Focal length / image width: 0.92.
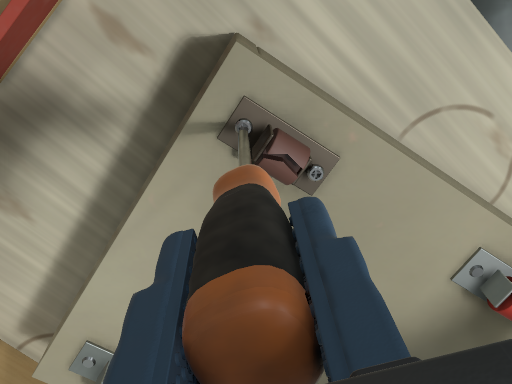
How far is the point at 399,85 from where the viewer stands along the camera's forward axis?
0.362m

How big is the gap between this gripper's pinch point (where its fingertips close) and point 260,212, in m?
0.020

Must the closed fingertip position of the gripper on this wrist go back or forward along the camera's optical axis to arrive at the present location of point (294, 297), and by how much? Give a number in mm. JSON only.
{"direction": "back", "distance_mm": 51}

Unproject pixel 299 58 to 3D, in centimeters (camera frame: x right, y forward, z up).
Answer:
(3.2, 35.1, 9.9)

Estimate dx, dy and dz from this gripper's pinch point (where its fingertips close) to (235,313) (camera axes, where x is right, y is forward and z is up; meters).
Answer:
(-0.002, -0.054, -0.009)

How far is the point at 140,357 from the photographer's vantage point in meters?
0.097

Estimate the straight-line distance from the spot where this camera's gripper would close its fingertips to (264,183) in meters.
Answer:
0.028

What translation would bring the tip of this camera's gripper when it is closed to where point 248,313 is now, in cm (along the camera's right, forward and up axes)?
(0.1, -5.5, -0.9)

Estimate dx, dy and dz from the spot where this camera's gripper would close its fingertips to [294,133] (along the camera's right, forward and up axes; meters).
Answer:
(0.026, 0.146, 0.052)

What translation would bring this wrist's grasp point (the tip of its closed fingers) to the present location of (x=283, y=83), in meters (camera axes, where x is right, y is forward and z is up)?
(0.019, 0.136, 0.082)

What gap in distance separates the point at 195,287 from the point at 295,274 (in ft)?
0.078

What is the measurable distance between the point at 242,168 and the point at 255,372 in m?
0.094

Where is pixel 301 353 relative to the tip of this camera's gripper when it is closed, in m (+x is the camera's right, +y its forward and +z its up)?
(0.012, -0.053, -0.018)

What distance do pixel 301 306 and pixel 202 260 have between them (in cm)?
3.1

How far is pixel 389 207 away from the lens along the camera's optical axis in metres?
0.324

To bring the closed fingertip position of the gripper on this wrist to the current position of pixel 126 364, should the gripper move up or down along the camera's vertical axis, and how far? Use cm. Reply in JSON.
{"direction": "down", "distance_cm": 1.9}

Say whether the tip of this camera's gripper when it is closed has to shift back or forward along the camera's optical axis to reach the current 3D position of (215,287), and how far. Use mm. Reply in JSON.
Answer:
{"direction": "back", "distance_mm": 47}

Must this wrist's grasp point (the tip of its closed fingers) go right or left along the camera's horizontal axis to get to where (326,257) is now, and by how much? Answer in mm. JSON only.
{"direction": "right", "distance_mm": 19}

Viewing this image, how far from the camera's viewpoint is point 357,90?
1.188ft

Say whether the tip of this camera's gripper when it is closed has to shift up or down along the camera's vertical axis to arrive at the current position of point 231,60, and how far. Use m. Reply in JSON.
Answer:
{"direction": "up", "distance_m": 0.094}
